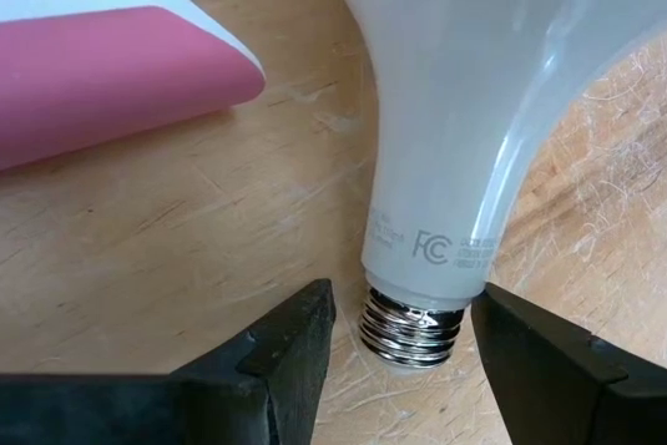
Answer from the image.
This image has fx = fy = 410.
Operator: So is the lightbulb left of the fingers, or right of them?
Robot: right
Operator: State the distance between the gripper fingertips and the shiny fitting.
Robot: 14 millimeters
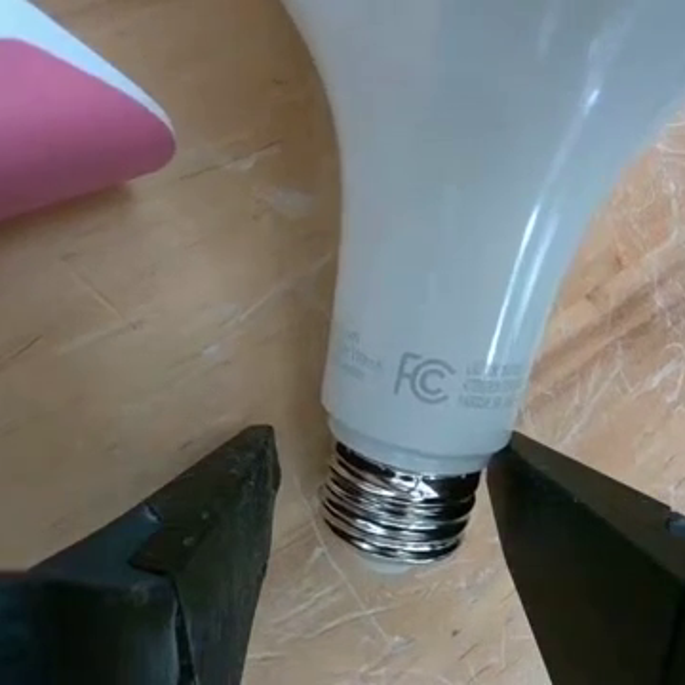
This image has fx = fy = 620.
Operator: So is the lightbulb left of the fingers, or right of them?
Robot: right
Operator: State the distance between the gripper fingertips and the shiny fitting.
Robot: 14 millimeters
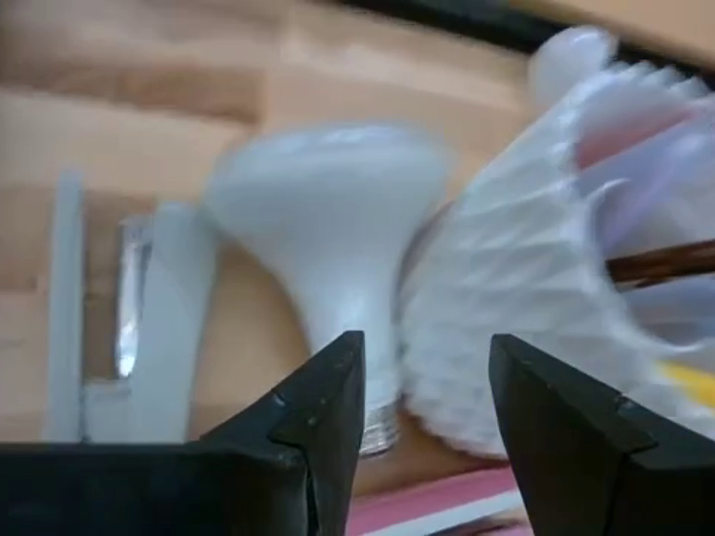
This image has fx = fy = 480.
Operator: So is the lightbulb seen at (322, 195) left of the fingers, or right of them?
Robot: left
